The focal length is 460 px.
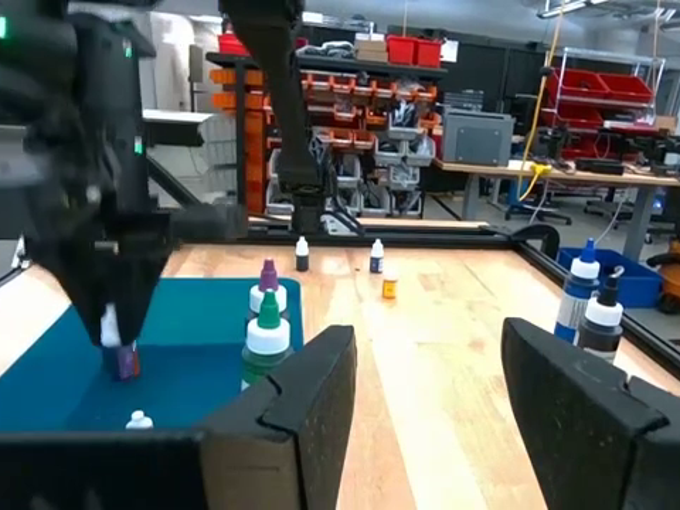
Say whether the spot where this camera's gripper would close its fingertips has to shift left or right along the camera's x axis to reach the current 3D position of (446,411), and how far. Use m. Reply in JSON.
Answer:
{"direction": "right", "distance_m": 0.069}

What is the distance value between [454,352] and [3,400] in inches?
14.26

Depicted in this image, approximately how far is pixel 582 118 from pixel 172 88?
135.40 inches

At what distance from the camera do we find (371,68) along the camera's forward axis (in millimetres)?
2094

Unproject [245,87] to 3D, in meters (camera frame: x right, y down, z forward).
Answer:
(-0.506, -0.915, 2.560)

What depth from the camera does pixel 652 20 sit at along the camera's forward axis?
4.19 m

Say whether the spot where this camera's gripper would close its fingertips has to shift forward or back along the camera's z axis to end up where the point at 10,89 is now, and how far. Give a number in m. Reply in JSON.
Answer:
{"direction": "forward", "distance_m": 0.136}

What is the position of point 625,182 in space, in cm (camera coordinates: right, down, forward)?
(150.9, -38.6, 228.0)

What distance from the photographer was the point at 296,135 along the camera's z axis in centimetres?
65.4

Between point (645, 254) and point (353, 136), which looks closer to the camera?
point (353, 136)

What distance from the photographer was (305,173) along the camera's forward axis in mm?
700

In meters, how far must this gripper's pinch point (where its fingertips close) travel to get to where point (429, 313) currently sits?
0.45

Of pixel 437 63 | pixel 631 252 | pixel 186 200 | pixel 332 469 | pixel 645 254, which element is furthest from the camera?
pixel 645 254

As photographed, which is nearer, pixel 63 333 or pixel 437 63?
pixel 63 333

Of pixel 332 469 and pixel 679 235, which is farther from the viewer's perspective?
pixel 679 235

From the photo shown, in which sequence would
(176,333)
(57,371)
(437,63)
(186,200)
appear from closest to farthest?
(57,371)
(176,333)
(186,200)
(437,63)

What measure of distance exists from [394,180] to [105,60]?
209.9 cm

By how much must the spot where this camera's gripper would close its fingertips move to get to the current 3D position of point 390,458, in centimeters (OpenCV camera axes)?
(1.5, 12.7, 21.9)

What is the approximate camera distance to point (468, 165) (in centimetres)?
208.8

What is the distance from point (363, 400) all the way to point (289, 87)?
1.321ft

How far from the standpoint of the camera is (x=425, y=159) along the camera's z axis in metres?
2.26

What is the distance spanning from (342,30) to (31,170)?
118.97 inches

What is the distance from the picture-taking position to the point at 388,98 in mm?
2126

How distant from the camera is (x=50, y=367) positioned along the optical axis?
34.1 centimetres

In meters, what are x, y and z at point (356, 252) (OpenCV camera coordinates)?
(0.028, -0.003, 0.749)

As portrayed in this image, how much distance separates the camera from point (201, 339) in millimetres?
466

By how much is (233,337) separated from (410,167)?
6.516 ft
